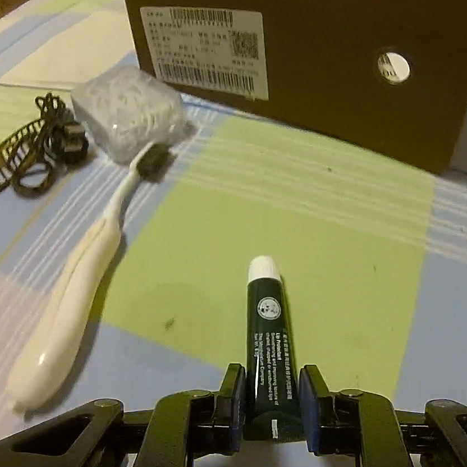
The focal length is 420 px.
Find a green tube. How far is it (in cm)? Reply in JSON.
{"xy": [269, 336], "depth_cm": 15.2}
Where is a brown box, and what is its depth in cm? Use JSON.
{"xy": [312, 27], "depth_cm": 20.9}
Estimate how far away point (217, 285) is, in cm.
20.3
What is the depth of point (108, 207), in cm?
22.1
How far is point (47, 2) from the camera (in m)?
0.484
